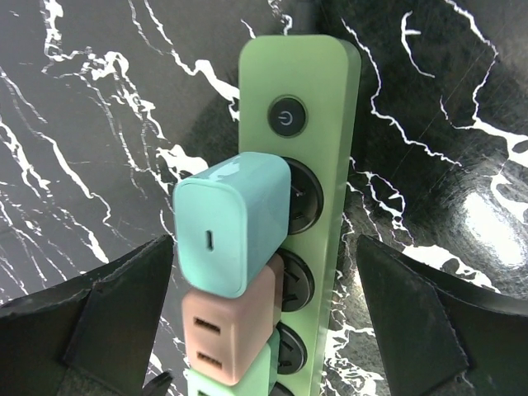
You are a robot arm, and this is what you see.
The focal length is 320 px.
Suppose the teal plug at pixel 231,223 gets carried past the socket at pixel 330,123 to its far side. Would it go right or left across the image?
a: left b: right
b
If the photo were rotated 180 degrees, would the socket at pixel 330,123 be to the right or left of the teal plug at pixel 231,223?
a: right b: left
b
If you swept your eyes down from the top edge of the picture, which of the round power button at pixel 286,116 or the teal plug at pixel 231,223 would you come to first?
a: the round power button b: the teal plug
a
